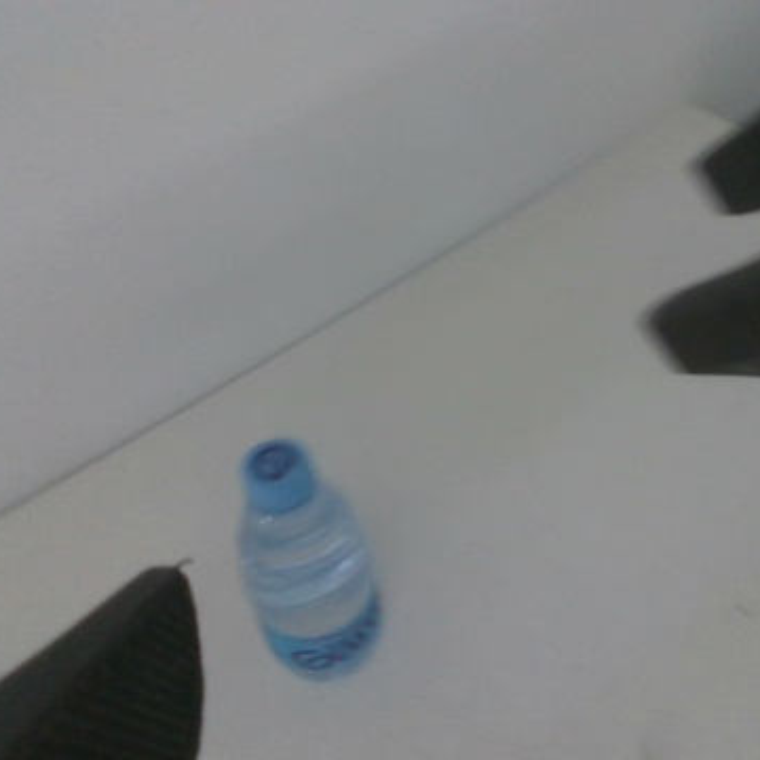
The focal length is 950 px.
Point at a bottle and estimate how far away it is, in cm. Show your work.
Location: (305, 568)
Edges: (242, 565), (366, 543)
Span in pixels = √((366 - 242)² + (565 - 543)²) = 126 px
Real span ≈ 6.2 cm
Depth = focal length × real span / span in pixels = 950 × 6.2 / 126 = 46.7 cm
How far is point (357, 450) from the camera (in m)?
0.64
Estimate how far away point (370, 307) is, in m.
0.73
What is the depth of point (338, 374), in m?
0.69
